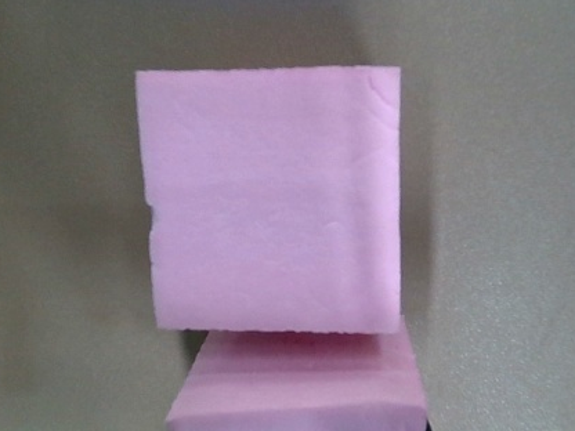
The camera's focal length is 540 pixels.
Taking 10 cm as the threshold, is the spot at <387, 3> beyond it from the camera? Yes.
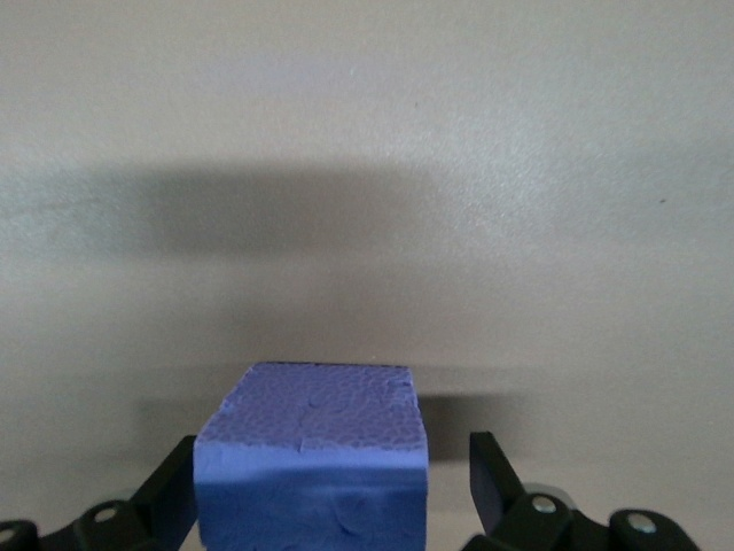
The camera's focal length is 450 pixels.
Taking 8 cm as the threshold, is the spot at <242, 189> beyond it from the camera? Yes.
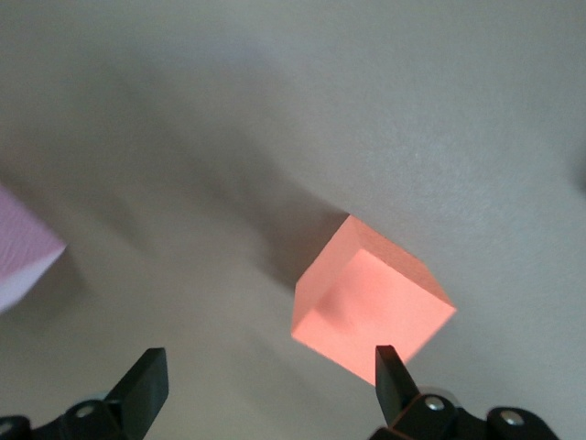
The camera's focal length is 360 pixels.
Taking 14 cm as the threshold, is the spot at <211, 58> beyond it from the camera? Yes.
